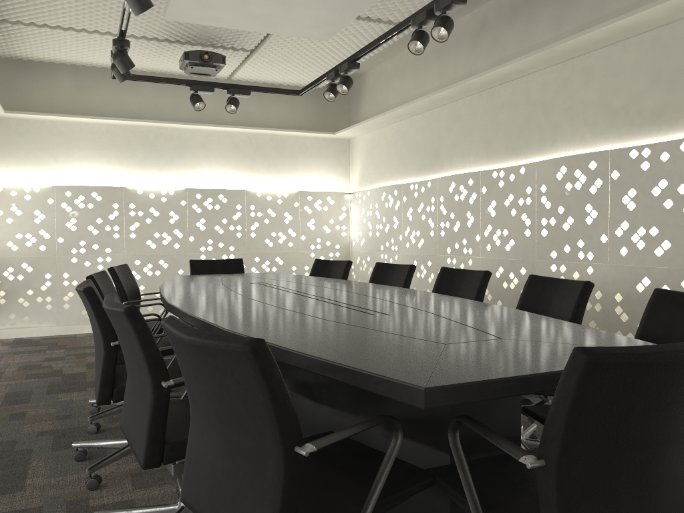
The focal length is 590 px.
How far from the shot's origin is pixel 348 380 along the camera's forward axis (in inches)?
50.4

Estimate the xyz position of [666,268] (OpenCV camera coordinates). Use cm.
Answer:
(166, 6, 303)

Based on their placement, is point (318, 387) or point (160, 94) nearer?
point (318, 387)

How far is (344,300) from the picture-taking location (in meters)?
2.55

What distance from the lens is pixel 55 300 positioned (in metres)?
5.48

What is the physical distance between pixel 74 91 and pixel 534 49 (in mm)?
4159

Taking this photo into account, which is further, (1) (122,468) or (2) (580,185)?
(2) (580,185)

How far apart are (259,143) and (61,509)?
479cm

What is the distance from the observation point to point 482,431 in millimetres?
1141

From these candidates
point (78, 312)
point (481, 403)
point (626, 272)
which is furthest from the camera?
point (78, 312)

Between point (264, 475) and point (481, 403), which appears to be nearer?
point (264, 475)

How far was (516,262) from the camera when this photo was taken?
13.4 ft

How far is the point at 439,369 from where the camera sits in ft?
4.06

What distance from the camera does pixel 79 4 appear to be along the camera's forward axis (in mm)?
3988

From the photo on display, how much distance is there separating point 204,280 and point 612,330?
96.6 inches

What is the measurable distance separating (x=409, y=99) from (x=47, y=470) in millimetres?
4314

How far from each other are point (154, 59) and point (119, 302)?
3935mm

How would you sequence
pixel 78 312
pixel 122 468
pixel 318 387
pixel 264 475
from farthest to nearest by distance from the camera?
pixel 78 312 > pixel 122 468 > pixel 318 387 > pixel 264 475

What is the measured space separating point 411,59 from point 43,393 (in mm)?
4074

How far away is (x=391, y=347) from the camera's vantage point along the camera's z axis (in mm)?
1482

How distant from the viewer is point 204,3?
3102 millimetres

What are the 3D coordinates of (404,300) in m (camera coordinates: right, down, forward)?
(0.27, 0.19, 2.54)

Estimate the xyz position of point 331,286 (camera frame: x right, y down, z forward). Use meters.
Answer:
(-0.06, 0.16, 3.20)
